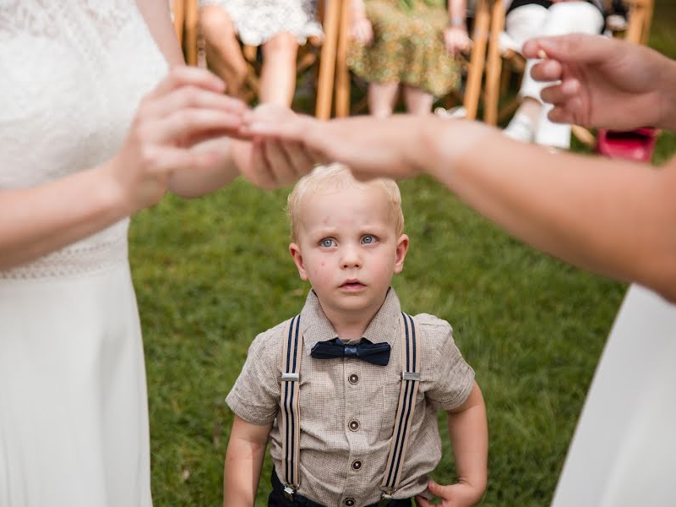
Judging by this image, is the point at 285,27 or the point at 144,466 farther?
the point at 285,27

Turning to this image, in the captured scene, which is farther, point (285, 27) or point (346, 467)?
point (285, 27)

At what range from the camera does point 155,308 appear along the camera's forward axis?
402cm

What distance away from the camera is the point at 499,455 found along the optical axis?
3.11m

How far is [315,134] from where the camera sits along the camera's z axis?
1.34 meters

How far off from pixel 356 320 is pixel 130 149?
2.96 ft

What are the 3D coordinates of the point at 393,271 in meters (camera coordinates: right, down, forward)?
(0.14, 0.04, 2.03)

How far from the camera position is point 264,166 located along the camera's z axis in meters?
1.47

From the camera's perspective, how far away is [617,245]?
1080 mm

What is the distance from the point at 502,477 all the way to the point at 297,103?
4673 mm

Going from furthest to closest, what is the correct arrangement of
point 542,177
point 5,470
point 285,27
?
point 285,27 > point 5,470 > point 542,177

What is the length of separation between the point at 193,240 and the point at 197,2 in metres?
2.61

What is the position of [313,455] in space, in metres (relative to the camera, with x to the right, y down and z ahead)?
(-0.06, 0.50, 2.06)

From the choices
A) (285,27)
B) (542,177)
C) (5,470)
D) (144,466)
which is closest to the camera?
(542,177)

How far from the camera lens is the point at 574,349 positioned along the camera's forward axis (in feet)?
12.4

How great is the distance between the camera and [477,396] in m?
2.20

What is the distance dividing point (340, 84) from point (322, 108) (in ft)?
0.76

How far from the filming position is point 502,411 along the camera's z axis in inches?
131

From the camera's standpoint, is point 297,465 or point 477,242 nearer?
point 297,465

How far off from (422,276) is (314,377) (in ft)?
7.84

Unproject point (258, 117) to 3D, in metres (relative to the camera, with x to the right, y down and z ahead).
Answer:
(-0.13, -0.23, 1.38)

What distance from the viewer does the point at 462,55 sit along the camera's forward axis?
22.1ft

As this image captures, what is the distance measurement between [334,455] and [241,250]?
2.69 meters
